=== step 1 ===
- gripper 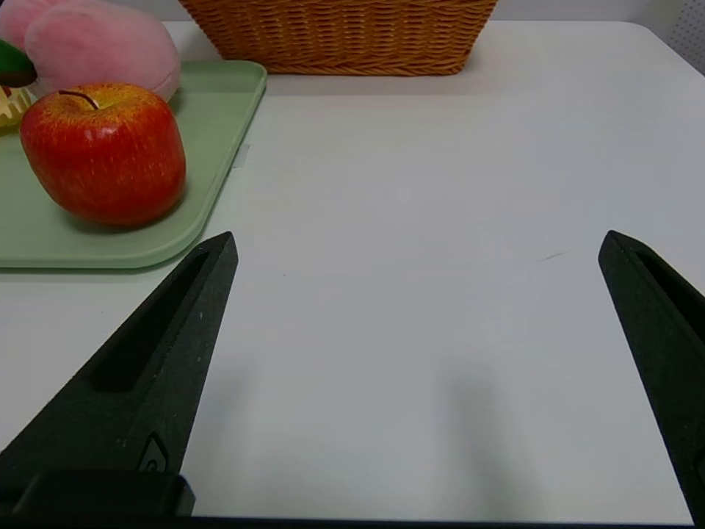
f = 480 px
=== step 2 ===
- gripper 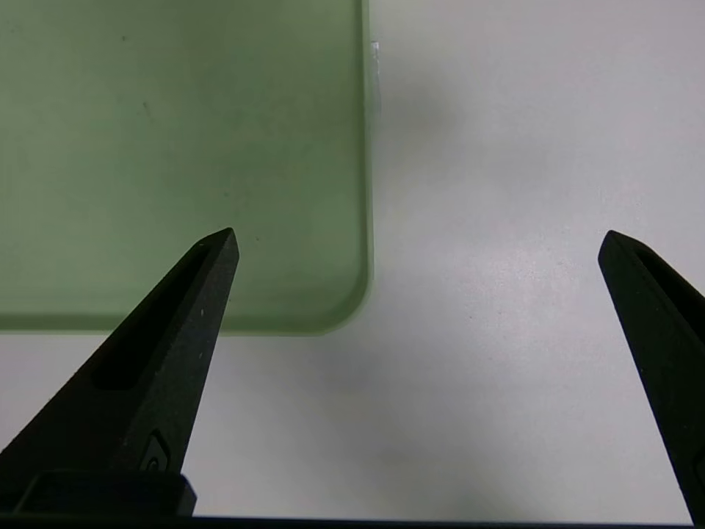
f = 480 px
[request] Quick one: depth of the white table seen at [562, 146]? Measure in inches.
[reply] 9.1 in
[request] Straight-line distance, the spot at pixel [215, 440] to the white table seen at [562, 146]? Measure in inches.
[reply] 9.8 in
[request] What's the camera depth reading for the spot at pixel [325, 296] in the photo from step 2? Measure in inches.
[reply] 10.1 in
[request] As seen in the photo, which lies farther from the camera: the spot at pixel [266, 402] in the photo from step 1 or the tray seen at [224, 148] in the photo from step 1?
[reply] The tray seen at [224, 148] in the photo from step 1
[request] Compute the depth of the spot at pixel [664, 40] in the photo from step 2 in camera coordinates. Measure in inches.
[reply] 8.6 in
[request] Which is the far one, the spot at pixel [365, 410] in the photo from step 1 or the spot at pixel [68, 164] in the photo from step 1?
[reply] The spot at pixel [68, 164] in the photo from step 1
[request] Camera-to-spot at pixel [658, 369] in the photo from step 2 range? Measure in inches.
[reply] 3.8 in
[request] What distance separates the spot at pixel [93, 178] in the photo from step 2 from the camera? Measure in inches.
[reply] 9.9 in
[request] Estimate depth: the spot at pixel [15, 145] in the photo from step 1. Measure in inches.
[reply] 14.2 in
